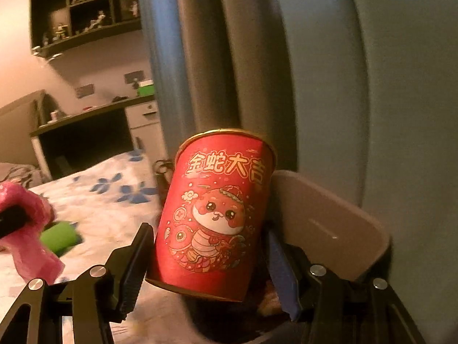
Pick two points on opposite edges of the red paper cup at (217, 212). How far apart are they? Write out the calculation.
Real size ≈ 5.0 cm
Opposite edges: (166, 200), (261, 223)
Size in pixels = √((261 - 166)² + (223 - 200)²) = 98 px
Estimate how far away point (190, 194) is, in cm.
10.7
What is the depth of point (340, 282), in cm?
6.5
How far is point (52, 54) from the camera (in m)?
1.383
